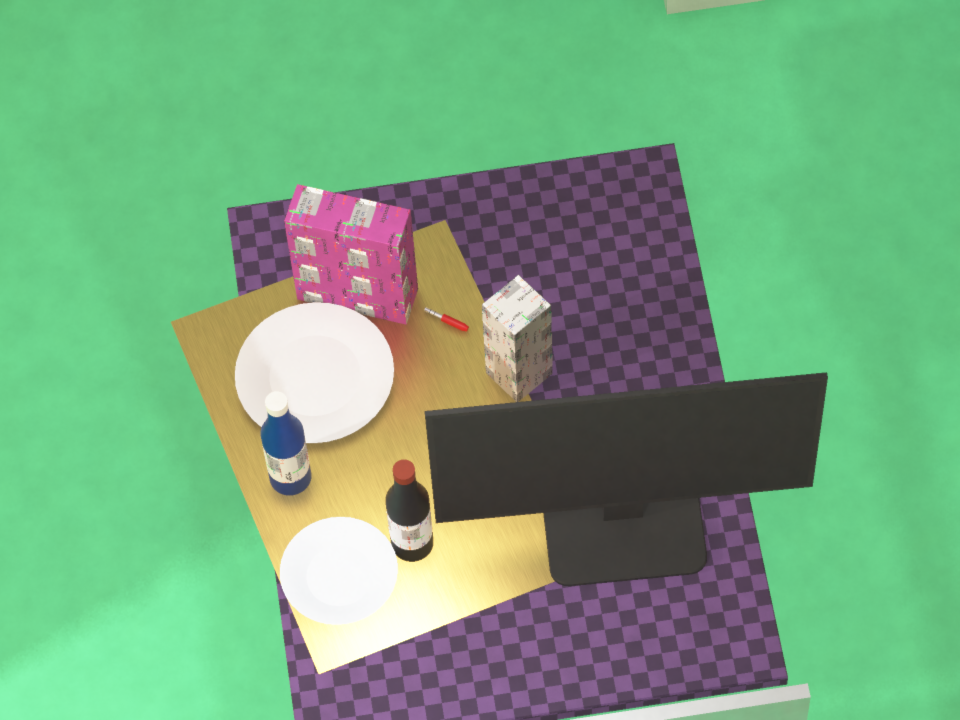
Q: Work out how far the box at <352, 253> is from the spot at pixel <437, 81>.
A: Around 1.17 metres.
Q: Give the depth of the plug at <448, 320> relative to the camera.
A: Around 4.60 metres.
Q: How far from the camera would you say the plate at <338, 570> is?
A: Around 4.43 metres.
Q: If I'm looking through this camera, how far away is the box at <352, 253>?
A: Around 4.47 metres.
Q: So how far away from us is the bottle at <285, 447> in this picture?
A: Around 4.36 metres.
Q: Is the spot at pixel <824, 431> out past 9 metres from the camera? (yes/no)
A: No.
Q: please estimate depth for the spot at pixel <543, 330>
A: Around 4.43 metres.
Q: is the camera less than 6 metres away from the spot at pixel <790, 474>
(yes/no)
A: Yes.
